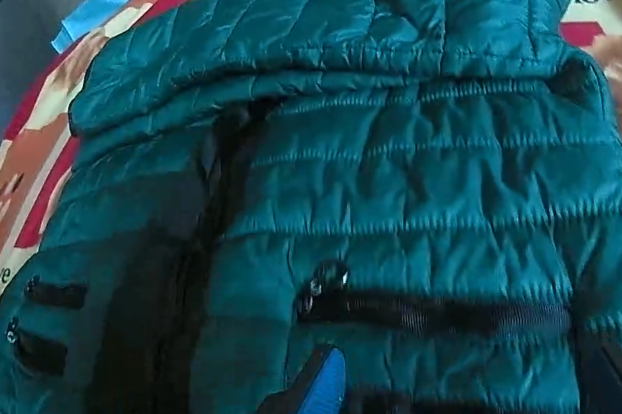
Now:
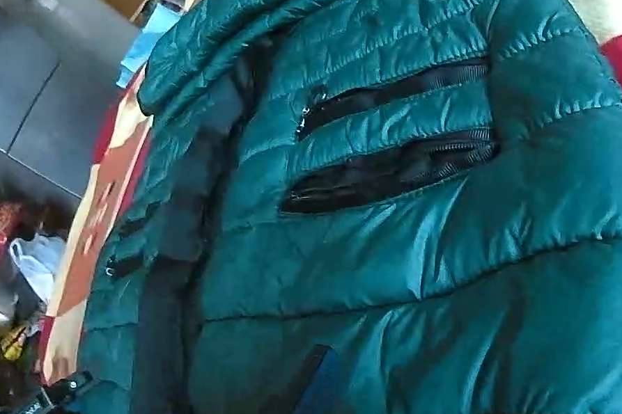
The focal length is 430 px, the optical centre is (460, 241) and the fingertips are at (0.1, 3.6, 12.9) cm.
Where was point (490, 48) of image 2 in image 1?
[579, 303]
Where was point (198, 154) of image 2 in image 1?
[149, 263]
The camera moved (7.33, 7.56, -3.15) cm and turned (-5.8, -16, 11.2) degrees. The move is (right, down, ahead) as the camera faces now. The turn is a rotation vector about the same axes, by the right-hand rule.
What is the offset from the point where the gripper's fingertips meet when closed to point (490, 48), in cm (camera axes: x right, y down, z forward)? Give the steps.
In image 1: (579, 303)
Lens distortion: large, but it mostly cancels out here
Without the rotation = (579, 303) rotated by (5.8, 16, -11.2) degrees = (728, 224)
Shift in x = 728 − 490 = 238 px
Pixels from centre = 728 − 460 = 268 px
Depth = (focal length × move right − pixels from centre × move ahead) ÷ shift = (430 × 7.33 − 268 × (-3.15)) ÷ 238 = (3151.9 − (-844.2)) ÷ 238 = 3996.1 ÷ 238 = 16.8 cm
Right of the camera ≈ 1.3 cm
Down from the camera ≈ -8.1 cm
Offset = (right, down, depth) − fingertips = (1.3, -8.1, 16.8) − (0.1, 3.6, 12.9) = (1.2, -11.7, 3.9) cm
Between the fingers? no
